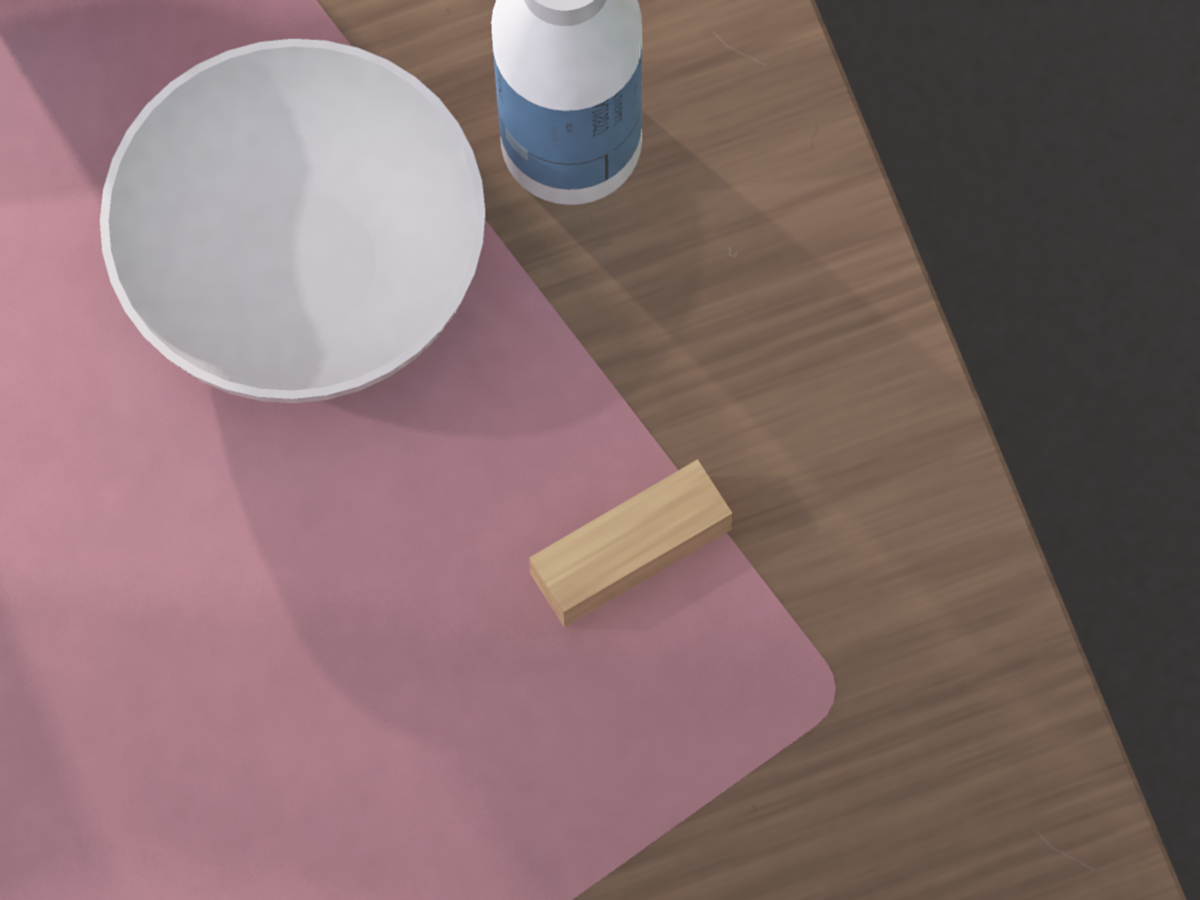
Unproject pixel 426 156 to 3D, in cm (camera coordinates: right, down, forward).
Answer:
(-6.2, -10.5, 159.1)

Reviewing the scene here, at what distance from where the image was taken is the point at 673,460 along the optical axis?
62.32 inches

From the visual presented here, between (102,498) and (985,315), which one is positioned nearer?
(102,498)

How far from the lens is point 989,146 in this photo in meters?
2.364

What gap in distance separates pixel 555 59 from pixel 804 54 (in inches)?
6.20

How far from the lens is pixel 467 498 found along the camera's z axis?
157.8 cm

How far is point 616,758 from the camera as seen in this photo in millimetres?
1548

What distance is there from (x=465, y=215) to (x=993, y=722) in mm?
258

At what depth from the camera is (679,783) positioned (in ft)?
5.070

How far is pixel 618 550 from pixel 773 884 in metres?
0.128

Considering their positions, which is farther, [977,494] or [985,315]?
[985,315]

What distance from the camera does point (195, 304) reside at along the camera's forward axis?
1.592 m

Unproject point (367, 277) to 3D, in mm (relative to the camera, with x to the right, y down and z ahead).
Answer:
(-84, -62, 1600)

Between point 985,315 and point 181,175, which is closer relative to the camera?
point 181,175

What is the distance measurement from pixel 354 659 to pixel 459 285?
137 mm

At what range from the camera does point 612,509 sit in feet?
5.105

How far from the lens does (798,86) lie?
5.338ft
